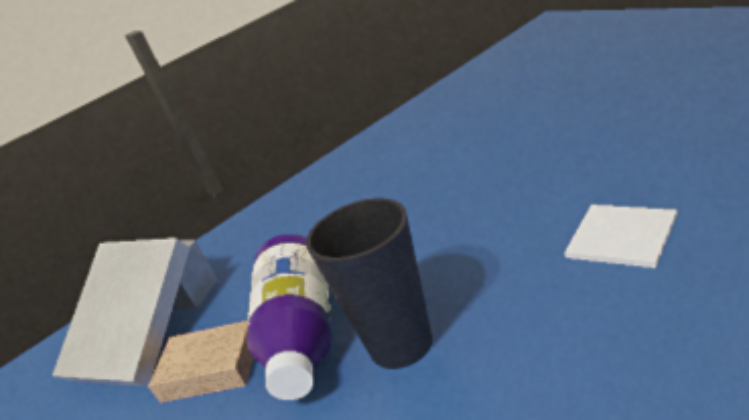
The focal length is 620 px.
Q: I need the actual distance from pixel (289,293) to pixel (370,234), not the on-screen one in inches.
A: 2.8 in.
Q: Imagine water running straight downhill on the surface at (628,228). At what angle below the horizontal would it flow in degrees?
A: 0 degrees.
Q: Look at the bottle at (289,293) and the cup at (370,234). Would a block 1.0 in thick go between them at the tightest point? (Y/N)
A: N.
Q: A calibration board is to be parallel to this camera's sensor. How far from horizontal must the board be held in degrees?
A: 61 degrees.
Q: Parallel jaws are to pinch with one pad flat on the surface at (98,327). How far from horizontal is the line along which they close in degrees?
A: 63 degrees.
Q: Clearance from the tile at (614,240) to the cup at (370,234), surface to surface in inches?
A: 4.6 in.
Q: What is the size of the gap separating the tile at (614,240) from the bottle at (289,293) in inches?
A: 7.1 in.
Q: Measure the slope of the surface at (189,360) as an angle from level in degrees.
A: 0 degrees.
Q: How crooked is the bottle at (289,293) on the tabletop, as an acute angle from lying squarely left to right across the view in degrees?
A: 84 degrees.
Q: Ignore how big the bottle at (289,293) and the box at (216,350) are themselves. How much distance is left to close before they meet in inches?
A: 0.4 in.
